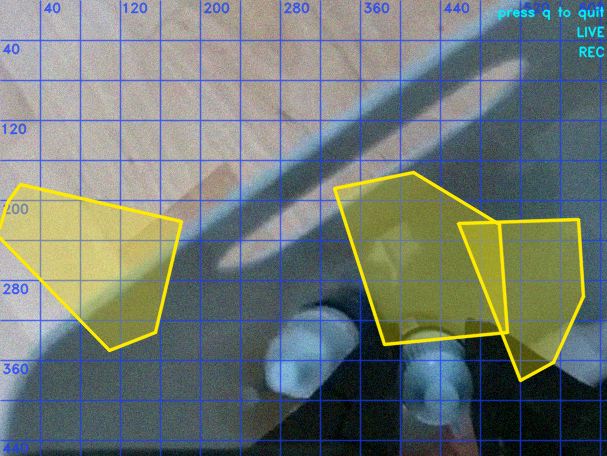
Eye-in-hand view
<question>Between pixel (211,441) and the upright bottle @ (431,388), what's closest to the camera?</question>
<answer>The upright bottle @ (431,388)</answer>
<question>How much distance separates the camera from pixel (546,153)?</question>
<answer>About 11.9 cm</answer>
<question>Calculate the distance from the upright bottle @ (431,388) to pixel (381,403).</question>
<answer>About 2.2 cm</answer>
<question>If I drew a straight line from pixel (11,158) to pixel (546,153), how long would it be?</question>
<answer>About 16.3 cm</answer>
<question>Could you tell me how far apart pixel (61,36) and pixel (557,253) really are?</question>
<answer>About 15.9 cm</answer>
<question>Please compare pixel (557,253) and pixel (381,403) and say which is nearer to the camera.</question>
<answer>Pixel (381,403)</answer>
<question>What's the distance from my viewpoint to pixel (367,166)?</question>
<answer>About 13.7 cm</answer>
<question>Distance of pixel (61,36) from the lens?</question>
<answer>About 16.9 cm</answer>
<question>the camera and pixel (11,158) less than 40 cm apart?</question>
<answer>Yes</answer>
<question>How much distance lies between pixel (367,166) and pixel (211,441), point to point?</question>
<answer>About 9.1 cm</answer>
